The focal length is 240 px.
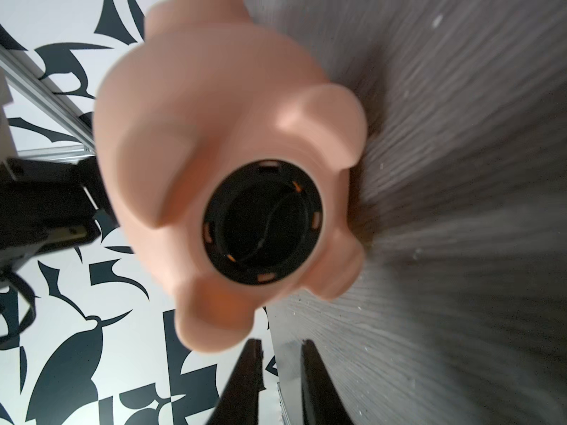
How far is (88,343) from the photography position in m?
0.650

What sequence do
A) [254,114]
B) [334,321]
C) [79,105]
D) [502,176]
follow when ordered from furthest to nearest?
[79,105] > [334,321] > [254,114] > [502,176]

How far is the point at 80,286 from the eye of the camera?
2.183 ft

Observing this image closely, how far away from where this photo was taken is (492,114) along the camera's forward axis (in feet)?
0.158

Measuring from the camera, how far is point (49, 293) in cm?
65.0

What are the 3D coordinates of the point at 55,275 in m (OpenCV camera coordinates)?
(-0.620, 0.160, 0.658)

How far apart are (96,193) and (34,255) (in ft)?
0.195

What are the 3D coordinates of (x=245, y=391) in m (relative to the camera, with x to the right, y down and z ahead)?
(-0.011, 0.048, 0.068)

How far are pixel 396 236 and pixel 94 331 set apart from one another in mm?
848

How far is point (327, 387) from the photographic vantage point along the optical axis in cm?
6.7

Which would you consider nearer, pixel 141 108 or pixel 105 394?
pixel 141 108

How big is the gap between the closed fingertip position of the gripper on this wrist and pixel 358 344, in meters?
0.058

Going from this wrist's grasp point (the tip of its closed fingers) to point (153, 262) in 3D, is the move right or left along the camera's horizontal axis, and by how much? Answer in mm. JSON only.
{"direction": "left", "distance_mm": 46}

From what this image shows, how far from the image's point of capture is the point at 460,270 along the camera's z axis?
0.062m

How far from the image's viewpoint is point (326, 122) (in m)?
0.069

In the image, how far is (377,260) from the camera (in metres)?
0.101

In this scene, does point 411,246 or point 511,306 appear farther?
point 411,246

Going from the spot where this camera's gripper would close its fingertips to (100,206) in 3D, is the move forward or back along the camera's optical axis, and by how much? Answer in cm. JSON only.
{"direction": "forward", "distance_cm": 11.5}

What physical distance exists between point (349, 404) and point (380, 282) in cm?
11.6

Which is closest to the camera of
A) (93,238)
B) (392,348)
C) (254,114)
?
(254,114)

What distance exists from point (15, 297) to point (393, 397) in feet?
2.890

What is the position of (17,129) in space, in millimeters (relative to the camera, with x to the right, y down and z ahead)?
(-650, -191, 596)

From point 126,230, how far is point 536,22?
110 millimetres

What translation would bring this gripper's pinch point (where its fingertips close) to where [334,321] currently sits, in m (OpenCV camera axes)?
(0.033, 0.019, 0.069)

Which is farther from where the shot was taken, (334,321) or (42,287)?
(42,287)

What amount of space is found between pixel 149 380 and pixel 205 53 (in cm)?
83.3

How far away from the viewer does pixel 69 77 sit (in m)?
0.503
